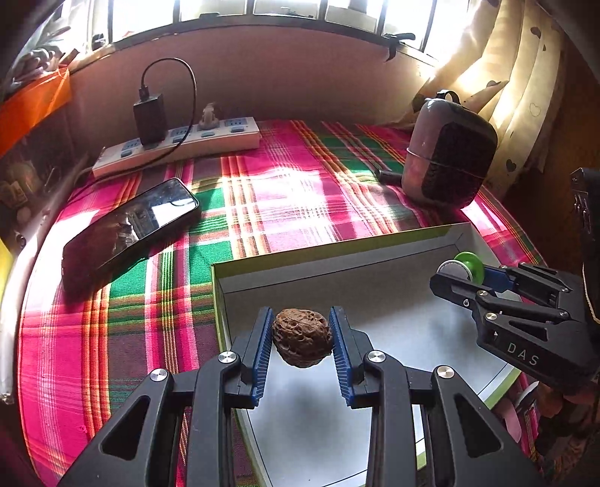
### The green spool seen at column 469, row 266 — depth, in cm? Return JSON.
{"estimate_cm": 14.5}

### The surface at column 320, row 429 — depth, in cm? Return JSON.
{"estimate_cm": 10.6}

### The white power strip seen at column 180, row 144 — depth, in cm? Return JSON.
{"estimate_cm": 25.0}

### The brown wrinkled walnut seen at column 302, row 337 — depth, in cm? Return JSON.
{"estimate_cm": 9.6}

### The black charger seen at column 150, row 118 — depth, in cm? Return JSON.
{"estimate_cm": 22.1}

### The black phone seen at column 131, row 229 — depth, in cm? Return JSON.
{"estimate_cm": 16.9}

